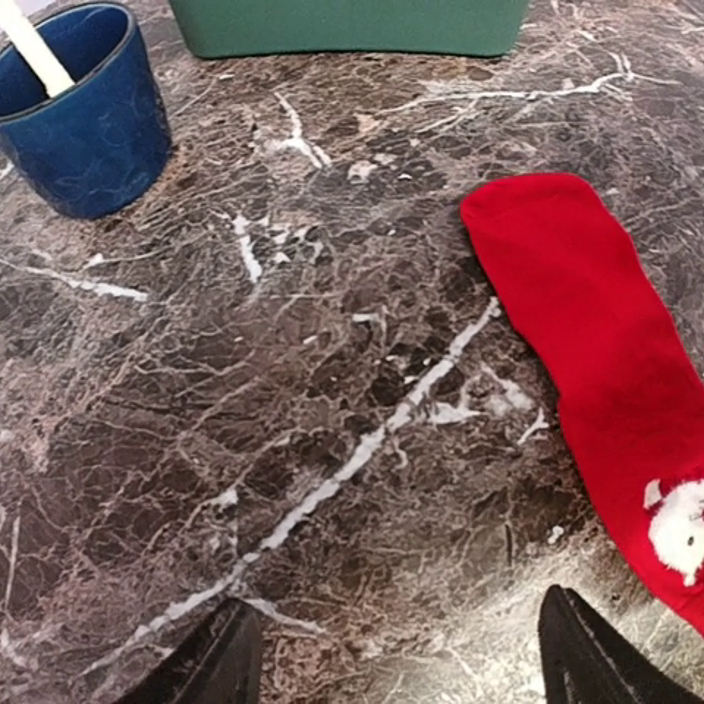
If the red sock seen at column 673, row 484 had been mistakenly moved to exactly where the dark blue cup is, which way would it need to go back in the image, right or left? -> right
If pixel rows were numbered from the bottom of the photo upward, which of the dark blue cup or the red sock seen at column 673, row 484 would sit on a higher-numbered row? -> the dark blue cup
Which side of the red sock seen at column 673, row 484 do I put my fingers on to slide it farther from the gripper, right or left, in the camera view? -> left
